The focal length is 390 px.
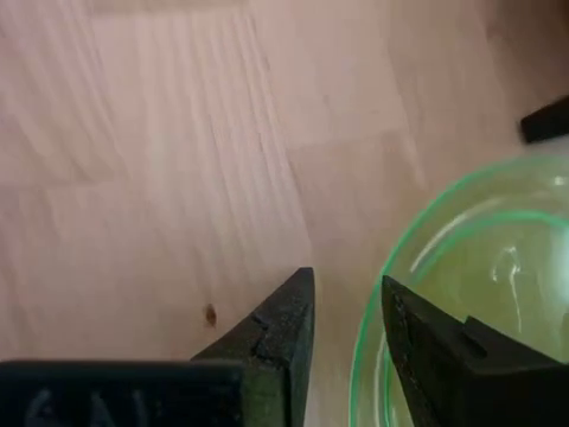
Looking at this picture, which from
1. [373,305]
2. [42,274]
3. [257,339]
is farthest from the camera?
[373,305]

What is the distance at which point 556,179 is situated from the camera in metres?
0.144

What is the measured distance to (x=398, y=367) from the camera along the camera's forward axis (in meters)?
0.089

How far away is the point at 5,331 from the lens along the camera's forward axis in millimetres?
95

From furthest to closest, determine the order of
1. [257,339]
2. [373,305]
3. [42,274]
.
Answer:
1. [373,305]
2. [42,274]
3. [257,339]

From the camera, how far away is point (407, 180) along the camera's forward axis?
12.9cm

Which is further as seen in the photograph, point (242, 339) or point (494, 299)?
point (494, 299)

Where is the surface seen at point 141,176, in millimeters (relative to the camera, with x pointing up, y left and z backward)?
(10, 39, -108)

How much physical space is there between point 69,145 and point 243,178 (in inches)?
1.85

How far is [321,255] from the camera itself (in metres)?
0.118

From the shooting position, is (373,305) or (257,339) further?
(373,305)

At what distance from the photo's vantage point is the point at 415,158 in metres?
0.132

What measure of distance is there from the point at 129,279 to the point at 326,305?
56 mm

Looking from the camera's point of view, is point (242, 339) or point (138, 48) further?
point (138, 48)

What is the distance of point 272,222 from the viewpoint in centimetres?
11.6

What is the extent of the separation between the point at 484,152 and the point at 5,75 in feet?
0.500

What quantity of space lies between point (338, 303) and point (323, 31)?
0.090 meters

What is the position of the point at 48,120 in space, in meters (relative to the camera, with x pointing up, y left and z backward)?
(0.025, 0.063, -0.105)

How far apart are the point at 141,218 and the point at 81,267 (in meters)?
0.019

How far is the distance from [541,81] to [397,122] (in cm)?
7.3

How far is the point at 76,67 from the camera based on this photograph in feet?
0.355

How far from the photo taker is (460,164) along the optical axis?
0.446 ft

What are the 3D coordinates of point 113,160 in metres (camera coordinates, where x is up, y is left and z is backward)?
(0.014, 0.047, -0.107)
